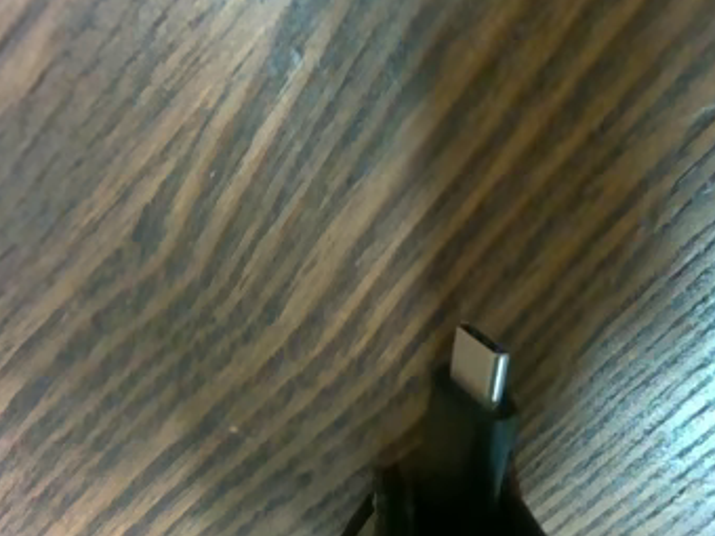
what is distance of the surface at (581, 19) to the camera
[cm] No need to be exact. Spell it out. Seven centimetres.
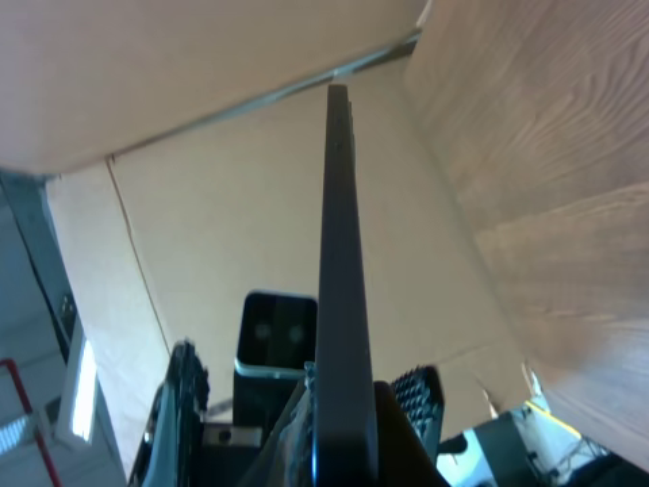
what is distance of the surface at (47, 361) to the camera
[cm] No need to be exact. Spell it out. Two hundred eighty-four centimetres.
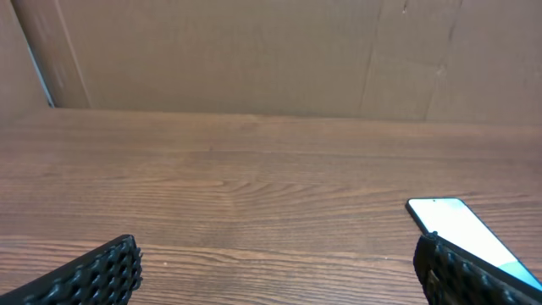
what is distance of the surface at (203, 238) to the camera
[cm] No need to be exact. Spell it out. Thirty-one centimetres.
